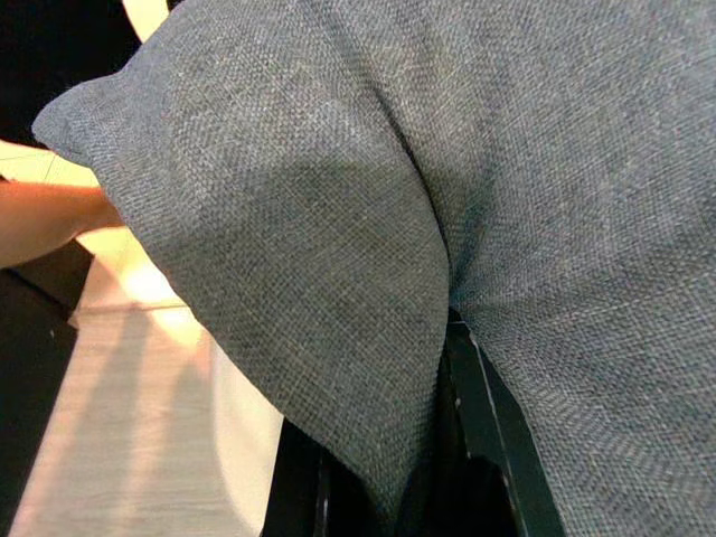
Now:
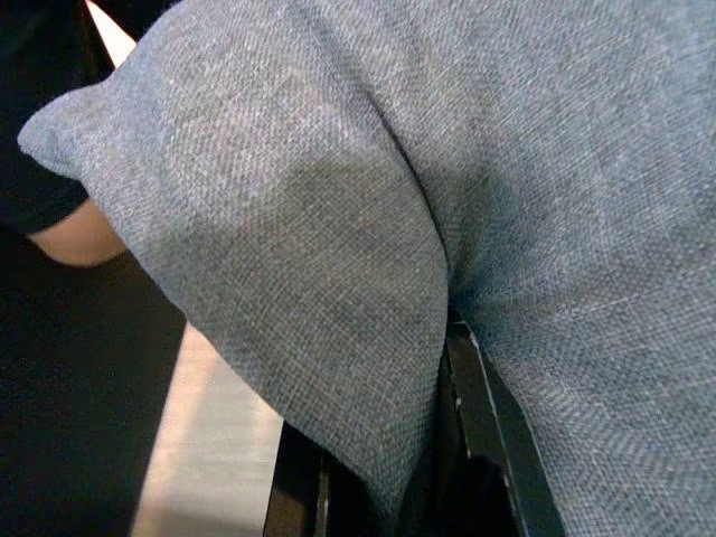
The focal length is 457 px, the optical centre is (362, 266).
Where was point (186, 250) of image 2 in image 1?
moved
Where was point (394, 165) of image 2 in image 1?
moved
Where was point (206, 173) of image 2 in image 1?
moved
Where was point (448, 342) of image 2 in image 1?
on the gripper
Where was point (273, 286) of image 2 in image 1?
moved
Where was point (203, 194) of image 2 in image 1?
moved
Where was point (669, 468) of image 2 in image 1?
moved
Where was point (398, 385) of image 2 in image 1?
moved
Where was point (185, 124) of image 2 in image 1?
moved
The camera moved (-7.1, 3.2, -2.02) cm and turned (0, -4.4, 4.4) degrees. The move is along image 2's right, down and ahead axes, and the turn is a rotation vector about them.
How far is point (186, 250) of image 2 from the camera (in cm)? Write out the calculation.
In image 1: it moved, so can't triangulate
Depth ≈ 6.5 cm
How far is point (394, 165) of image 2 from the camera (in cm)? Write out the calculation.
In image 1: it moved, so can't triangulate
Depth ≈ 7.8 cm
